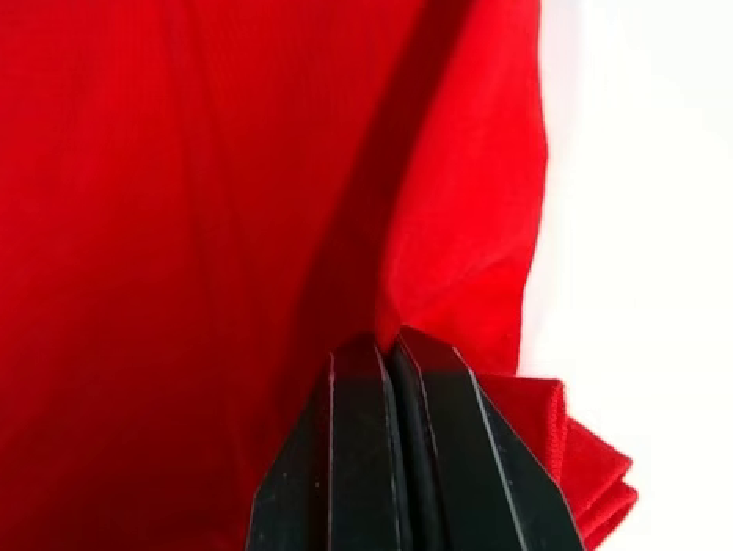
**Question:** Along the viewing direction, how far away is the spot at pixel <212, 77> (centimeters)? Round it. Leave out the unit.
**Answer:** 11

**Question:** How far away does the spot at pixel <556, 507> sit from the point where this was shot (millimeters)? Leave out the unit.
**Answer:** 61

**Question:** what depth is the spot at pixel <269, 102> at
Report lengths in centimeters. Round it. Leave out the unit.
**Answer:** 11

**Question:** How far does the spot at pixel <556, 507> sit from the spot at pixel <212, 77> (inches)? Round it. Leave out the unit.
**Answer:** 4

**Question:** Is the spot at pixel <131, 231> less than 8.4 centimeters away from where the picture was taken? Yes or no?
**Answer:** No

